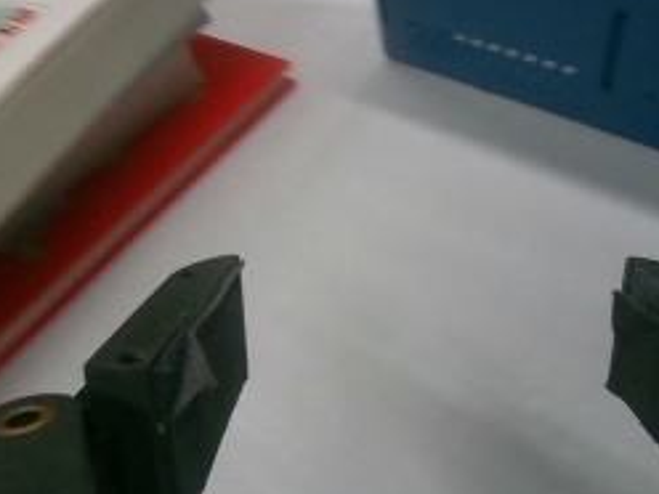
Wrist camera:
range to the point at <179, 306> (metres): 0.081
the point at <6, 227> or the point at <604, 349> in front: point at <604, 349>
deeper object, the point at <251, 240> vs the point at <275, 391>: point at <251, 240>
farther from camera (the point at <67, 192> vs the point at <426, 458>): point at <67, 192>
